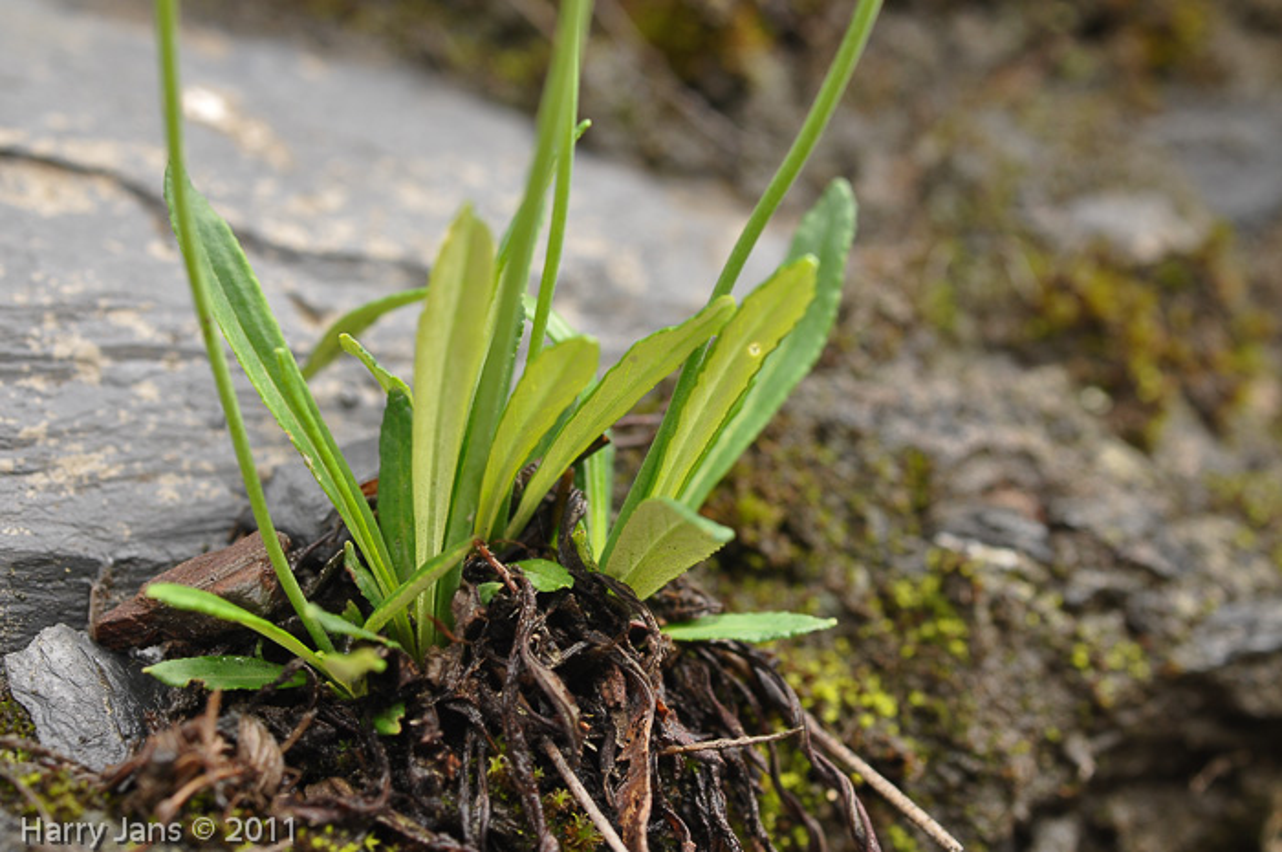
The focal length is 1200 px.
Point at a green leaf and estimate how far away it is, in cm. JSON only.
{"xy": [451, 402], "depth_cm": 14.0}
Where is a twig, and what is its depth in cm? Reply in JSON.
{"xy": [727, 742], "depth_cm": 15.4}
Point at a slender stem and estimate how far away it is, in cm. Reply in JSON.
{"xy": [559, 200], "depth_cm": 14.8}
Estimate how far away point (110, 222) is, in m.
0.209
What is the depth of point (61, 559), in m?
0.161
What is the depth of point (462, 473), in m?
0.146
